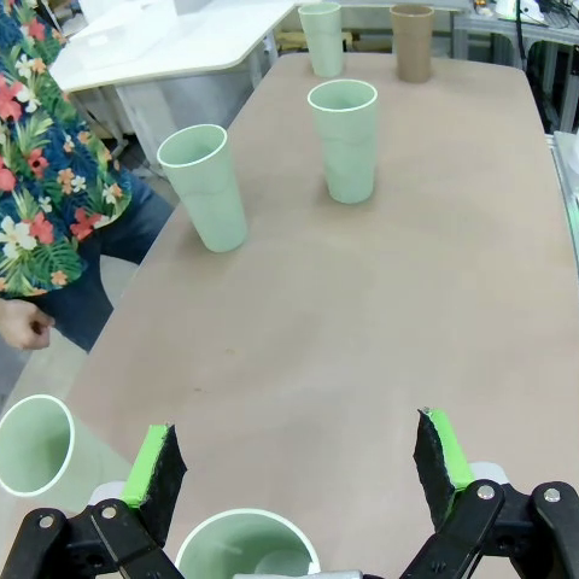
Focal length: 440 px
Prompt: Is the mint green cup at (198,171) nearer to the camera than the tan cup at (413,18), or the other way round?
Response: the mint green cup

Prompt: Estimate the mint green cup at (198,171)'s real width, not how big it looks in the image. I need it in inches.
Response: 2.9in

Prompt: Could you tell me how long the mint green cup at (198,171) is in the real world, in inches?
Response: 6.7in

